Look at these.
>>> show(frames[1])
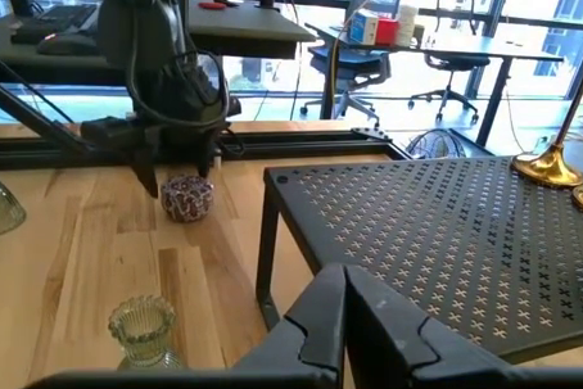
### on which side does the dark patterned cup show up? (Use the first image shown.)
left

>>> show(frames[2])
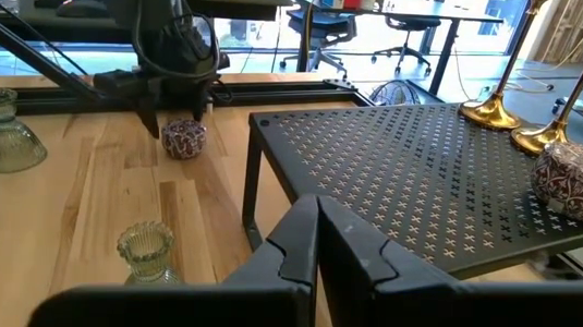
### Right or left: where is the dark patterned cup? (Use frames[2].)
left

